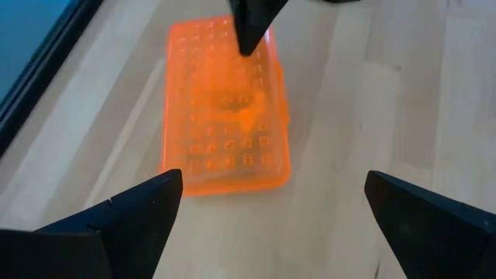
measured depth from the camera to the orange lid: 281 millimetres
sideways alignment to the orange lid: left: 37 millimetres
